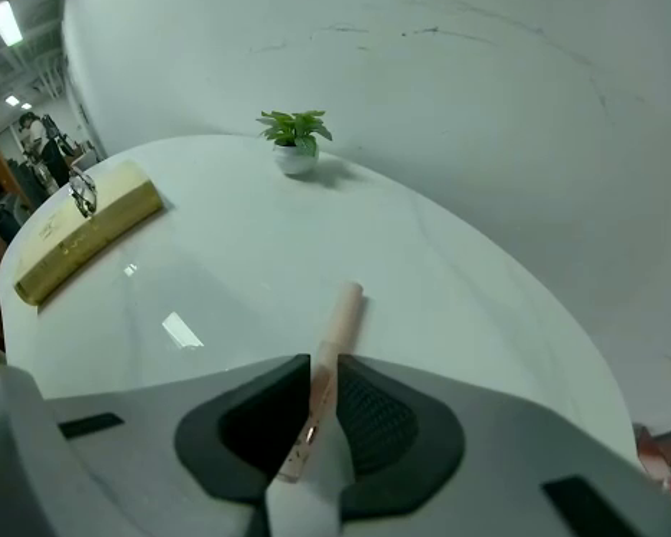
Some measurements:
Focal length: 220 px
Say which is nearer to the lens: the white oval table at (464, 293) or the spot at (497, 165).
white oval table at (464, 293)

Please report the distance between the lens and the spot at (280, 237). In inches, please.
7.9

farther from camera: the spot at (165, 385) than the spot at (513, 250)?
No

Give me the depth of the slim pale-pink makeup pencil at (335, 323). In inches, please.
5.9

